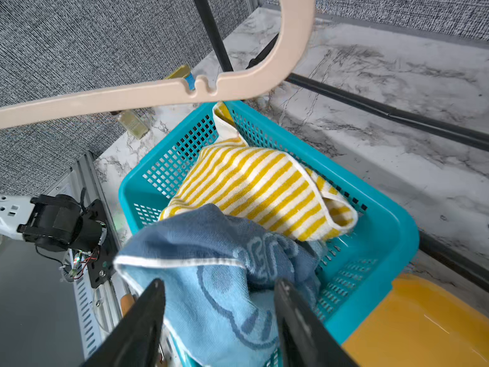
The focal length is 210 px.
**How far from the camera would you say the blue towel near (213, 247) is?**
Estimated at 21.3 centimeters.

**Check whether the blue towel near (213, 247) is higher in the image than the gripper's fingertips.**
Yes.

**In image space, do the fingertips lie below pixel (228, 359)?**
No.

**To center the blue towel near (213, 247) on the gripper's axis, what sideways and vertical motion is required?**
Go 0.8 centimeters left and 7.0 centimeters down.

